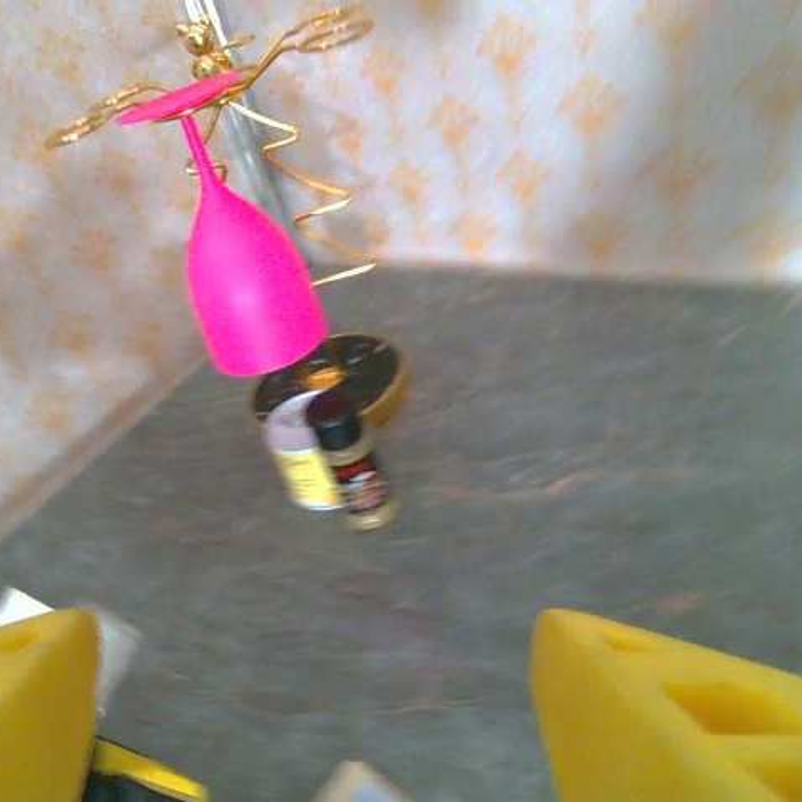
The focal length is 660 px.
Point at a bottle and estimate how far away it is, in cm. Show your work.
Location: (348, 441)
Edge pixels: (332, 466), (374, 450)
Size in pixels = √((374 - 332)² + (466 - 450)²) = 45 px
Actual size ≈ 3.1 cm
Depth = focal length × actual size / size in pixels = 660 × 3.1 / 45 = 45.5 cm
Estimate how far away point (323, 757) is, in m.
0.359
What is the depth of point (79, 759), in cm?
8.8
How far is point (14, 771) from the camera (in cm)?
7.0
